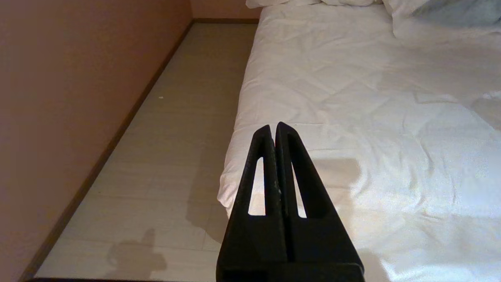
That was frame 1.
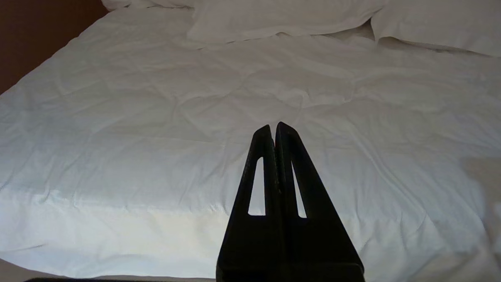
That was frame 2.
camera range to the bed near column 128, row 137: 58 centimeters
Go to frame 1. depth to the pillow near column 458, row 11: 87 centimeters
